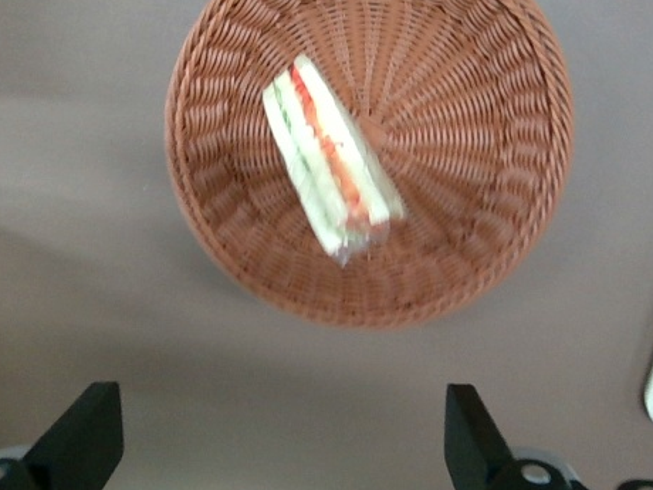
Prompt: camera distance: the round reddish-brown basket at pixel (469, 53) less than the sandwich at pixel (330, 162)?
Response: no

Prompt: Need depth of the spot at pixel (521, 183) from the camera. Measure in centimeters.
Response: 41.8 cm

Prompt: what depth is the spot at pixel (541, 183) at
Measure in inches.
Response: 15.8 in

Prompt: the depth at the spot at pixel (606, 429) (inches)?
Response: 20.8 in

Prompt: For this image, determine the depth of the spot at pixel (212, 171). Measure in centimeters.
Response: 43.2 cm

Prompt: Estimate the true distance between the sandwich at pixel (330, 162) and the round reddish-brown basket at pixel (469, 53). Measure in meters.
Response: 0.151 m

